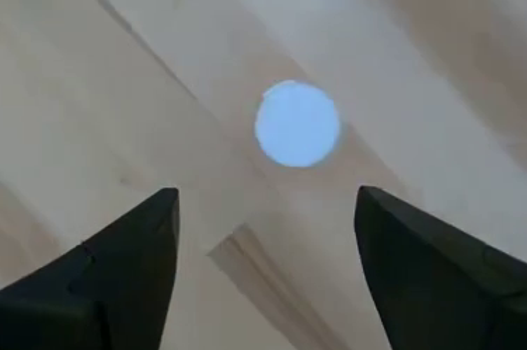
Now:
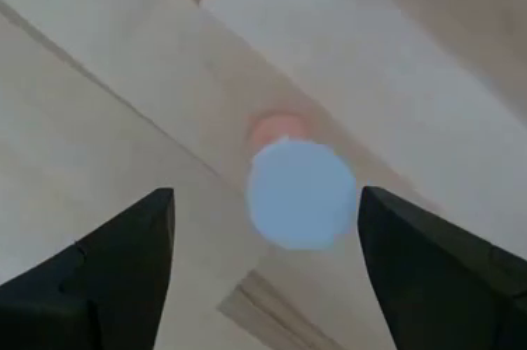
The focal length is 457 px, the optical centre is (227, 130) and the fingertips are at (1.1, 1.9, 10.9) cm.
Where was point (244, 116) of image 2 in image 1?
[257, 89]
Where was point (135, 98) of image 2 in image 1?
[170, 61]
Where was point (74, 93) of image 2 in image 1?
[122, 50]
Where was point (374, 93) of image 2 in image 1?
[368, 86]
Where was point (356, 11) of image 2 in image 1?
[360, 18]
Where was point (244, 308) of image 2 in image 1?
[236, 261]
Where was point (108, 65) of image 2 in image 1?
[154, 31]
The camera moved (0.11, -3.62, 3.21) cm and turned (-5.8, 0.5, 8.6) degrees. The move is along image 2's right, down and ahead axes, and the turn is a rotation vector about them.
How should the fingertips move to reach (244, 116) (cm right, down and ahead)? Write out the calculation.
Same point in image 1: (257, 89)
Lens distortion: small
With the camera's turn undone = (257, 89) rotated by (5.8, -0.5, -8.6) degrees = (243, 38)
Parallax in y = 38 - 116 = -78 px
Pixels from centre = 38 - 130 = -92 px
Depth = (focal length * move down - pixels from centre * move ahead) / parallax = (457 * (-3.62) - (-92) * 3.21) / (-78) = (-1654.34 - (-295.32)) / (-78) = -1359.02 / (-78) = 17.4 cm
Right of the camera = (x - centre x) * depth / focal length = (244 - 227) * 17.4 / 457 = 0.6 cm
Down from the camera = (y - centre y) * depth / focal length = (116 - 130) * 17.4 / 457 = -0.5 cm
From the fingertips = (right, down, depth) - fingertips = (0.6, -0.5, 17.4) - (1.1, 1.9, 10.9) = (-0.5, -2.4, 6.5) cm
Would the fingertips close on that exact spot? no
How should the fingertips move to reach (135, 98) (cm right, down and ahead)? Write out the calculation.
Same point in image 1: (170, 61)
Lens distortion: small
With the camera's turn undone = (170, 61) rotated by (5.8, -0.5, -8.6) degrees = (151, 23)
Parallax in y = 23 - 98 = -75 px
Pixels from centre = 23 - 130 = -107 px
Depth = (focal length * move down - pixels from centre * move ahead) / parallax = (457 * (-3.62) - (-107) * 3.21) / (-75) = (-1654.34 - (-343.47)) / (-75) = -1310.87 / (-75) = 17.5 cm
Right of the camera = (x - centre x) * depth / focal length = (135 - 227) * 17.5 / 457 = -3.5 cm
Down from the camera = (y - centre y) * depth / focal length = (98 - 130) * 17.5 / 457 = -1.2 cm
From the fingertips = (right, down, depth) - fingertips = (-3.5, -1.2, 17.5) - (1.1, 1.9, 10.9) = (-4.6, -3.1, 6.6) cm
Would the fingertips close on that exact spot? no
